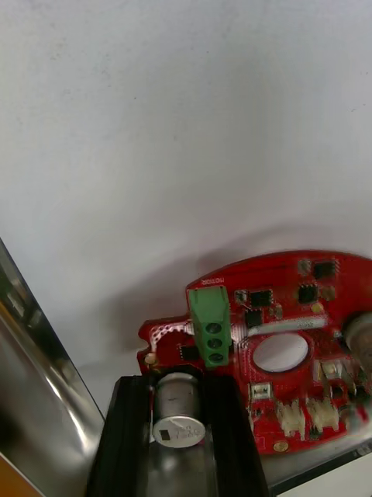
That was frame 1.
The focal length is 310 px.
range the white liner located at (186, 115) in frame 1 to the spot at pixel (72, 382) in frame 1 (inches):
3.9
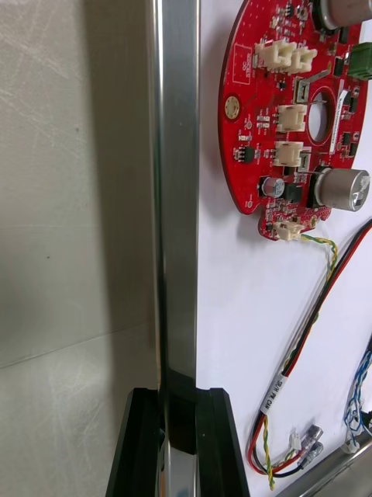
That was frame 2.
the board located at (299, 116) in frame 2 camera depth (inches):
3.8
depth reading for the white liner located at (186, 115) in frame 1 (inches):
3.2
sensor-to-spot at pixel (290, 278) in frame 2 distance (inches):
5.8
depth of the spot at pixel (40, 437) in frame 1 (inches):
4.5
